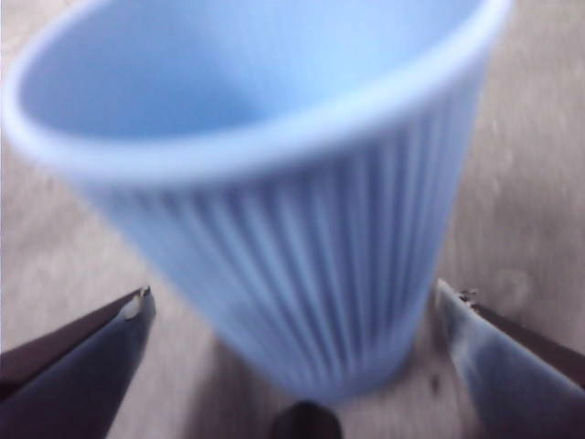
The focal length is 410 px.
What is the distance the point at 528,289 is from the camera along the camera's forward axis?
0.472 ft

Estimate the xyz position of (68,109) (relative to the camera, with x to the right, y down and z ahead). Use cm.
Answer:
(-4.3, -2.0, 7.7)

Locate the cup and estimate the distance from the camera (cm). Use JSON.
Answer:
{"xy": [275, 202], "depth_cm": 5.2}

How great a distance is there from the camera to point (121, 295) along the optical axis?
18.0cm

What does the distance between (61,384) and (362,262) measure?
67mm

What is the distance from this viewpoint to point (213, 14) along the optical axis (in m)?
0.103

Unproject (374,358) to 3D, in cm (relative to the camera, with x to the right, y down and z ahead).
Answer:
(1.9, 3.6, 10.7)

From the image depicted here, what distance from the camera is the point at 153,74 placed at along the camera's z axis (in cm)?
9.9

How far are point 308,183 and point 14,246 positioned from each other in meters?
0.226

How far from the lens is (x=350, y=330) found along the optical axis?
87 millimetres

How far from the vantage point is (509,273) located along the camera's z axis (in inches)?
5.88

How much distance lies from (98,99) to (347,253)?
0.201ft

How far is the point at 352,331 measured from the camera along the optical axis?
8.8cm

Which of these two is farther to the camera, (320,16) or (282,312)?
(320,16)

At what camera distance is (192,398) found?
0.466ft

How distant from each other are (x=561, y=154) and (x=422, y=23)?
13.2 centimetres

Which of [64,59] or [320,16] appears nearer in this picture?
[64,59]
